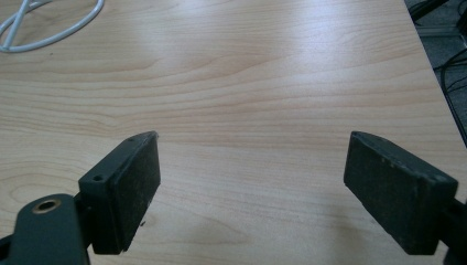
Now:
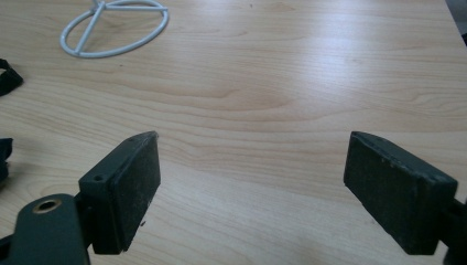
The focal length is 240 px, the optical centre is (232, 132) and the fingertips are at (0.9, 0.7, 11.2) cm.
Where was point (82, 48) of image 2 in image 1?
[11, 42]
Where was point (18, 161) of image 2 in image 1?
out of view
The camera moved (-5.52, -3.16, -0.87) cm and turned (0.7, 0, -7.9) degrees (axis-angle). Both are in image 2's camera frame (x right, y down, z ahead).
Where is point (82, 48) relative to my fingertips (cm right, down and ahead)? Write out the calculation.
In image 1: (11, 42)
Lens distortion: small
With the camera's turn undone = (11, 42) rotated by (-0.7, 0, 7.9) degrees = (26, 16)
Parallax in x = 26 - 82 = -56 px
Pixels from centre = 26 - 232 = -206 px
Depth = (focal length * move right - pixels from centre * move ahead) / parallax = (240 * (-5.52) - (-206) * (-0.87)) / (-56) = (-1324.8 - 179.22) / (-56) = -1504.02 / (-56) = 26.9 cm
Right of the camera: about -17.1 cm
Down from the camera: about -9.5 cm
Offset = (right, down, depth) - fingertips = (-17.1, -9.5, 26.9) - (0.9, 0.7, 11.2) = (-18.0, -10.2, 15.7) cm
Between the fingers? no
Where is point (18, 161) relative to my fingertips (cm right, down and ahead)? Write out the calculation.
In image 1: out of view, so can't triangulate
Depth by eye: about 19.0 cm
Right of the camera: about -17.1 cm
Down from the camera: about 2.4 cm
Offset = (right, down, depth) - fingertips = (-17.1, 2.4, 19.0) - (0.9, 0.7, 11.2) = (-18.0, 1.7, 7.8) cm
Between the fingers? no
